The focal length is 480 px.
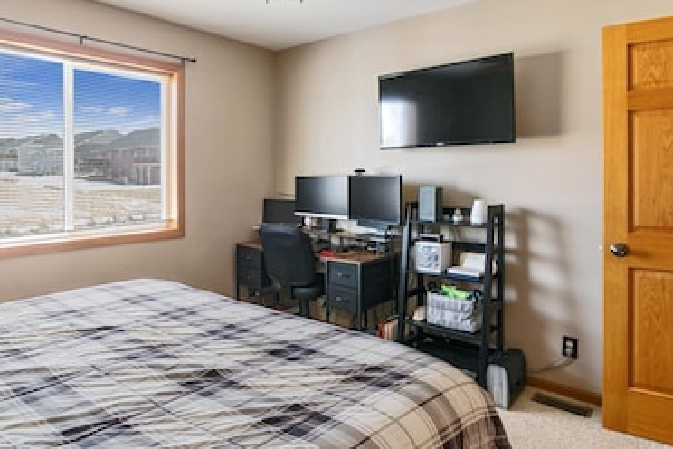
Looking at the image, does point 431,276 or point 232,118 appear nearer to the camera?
point 431,276

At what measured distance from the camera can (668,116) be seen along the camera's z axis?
249cm

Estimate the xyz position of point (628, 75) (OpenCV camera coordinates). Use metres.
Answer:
(1.47, -0.77, 2.56)

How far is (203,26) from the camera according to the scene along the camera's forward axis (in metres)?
3.61

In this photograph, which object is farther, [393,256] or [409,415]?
[393,256]

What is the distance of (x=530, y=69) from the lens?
312 cm

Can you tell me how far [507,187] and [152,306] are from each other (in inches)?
91.9

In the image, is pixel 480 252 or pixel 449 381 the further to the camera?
pixel 480 252

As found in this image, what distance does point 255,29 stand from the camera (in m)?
3.75

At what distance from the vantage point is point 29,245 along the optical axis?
2.82 m

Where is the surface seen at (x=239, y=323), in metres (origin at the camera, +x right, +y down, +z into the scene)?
(-0.40, 0.40, 1.93)

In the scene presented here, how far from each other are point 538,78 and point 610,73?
21.5 inches

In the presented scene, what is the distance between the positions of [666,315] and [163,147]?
337 centimetres

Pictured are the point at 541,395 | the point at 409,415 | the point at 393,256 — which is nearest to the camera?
the point at 409,415

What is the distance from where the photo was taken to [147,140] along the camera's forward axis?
11.7ft

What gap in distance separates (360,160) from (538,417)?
2146 mm

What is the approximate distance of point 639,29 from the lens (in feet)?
8.22

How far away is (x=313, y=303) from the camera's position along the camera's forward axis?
13.9ft

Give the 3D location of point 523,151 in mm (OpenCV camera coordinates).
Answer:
(1180, -478, 3173)

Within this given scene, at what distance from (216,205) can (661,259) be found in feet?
9.82

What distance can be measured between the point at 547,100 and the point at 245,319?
233cm

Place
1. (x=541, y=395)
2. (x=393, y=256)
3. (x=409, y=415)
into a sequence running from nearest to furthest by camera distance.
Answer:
(x=409, y=415) → (x=541, y=395) → (x=393, y=256)

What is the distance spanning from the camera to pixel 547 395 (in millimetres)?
3104
